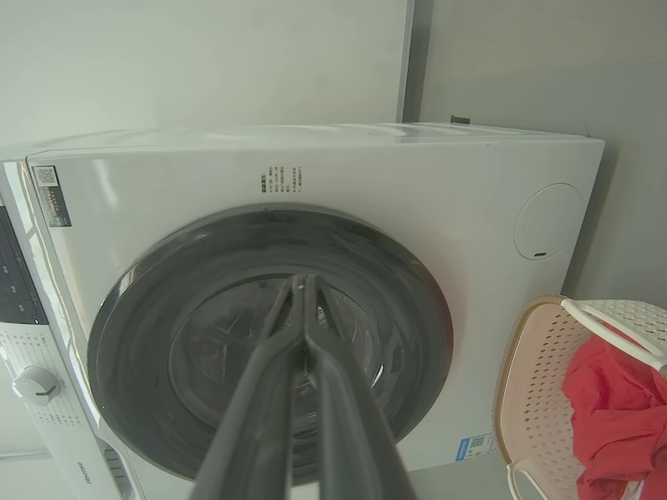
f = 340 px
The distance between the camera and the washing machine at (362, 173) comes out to 41.9 cm.
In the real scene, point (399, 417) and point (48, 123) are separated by 109.8 cm, point to point.
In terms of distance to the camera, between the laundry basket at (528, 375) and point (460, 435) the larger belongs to point (460, 435).
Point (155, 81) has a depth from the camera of 89.6 cm.
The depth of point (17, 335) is 43.9 cm.
